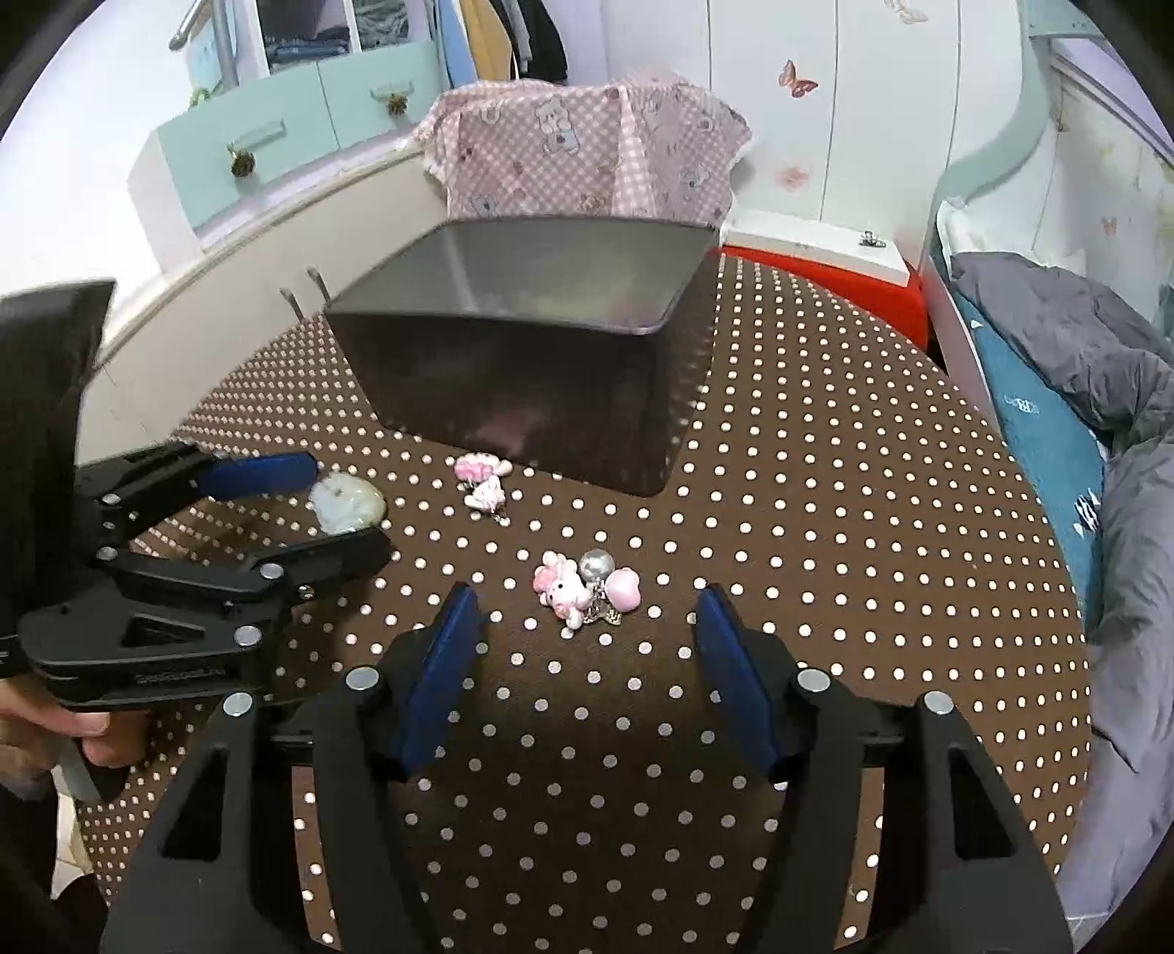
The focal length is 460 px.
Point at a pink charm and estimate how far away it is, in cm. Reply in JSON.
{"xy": [621, 588], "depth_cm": 13.2}
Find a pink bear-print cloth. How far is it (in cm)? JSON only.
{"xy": [650, 147], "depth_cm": 71.2}
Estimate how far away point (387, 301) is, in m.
0.148
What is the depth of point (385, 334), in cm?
15.0
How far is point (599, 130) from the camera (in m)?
0.676
